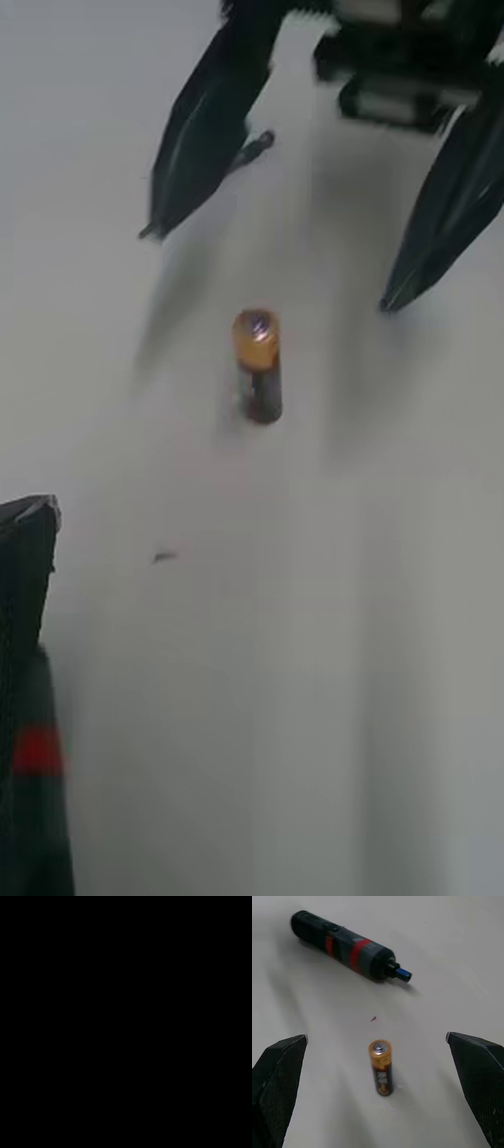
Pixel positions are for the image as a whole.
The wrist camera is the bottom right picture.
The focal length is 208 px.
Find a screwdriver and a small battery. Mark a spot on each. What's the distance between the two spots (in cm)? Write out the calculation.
Screwdriver: pixel (345, 944), depth ~ 22.0 cm
Small battery: pixel (381, 1067), depth ~ 12.4 cm
Difference in the image plane ~ 11.3 cm
Depth difference = 22.0 - 12.4 = 9.6 cm
Total distance = sqrt(difference in the image plane**2 + depth difference**2) = sqrt(11.3**2 + 9.6**2) = 14.8 cm
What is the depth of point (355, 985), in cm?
22.3
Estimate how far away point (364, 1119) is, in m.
0.143
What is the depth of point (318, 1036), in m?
0.187
